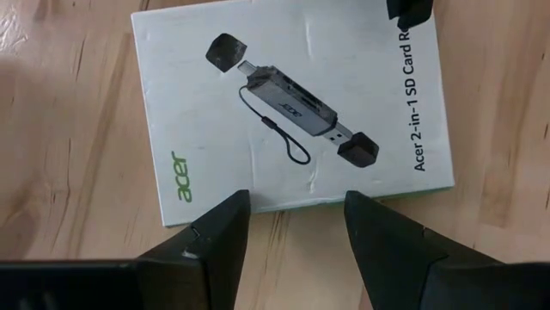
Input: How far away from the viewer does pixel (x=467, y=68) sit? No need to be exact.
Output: about 0.12 meters
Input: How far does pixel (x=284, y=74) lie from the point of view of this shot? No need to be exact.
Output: about 0.12 meters
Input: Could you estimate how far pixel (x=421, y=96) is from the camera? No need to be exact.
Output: about 0.11 meters
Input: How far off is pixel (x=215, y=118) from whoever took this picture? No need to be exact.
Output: about 0.12 meters
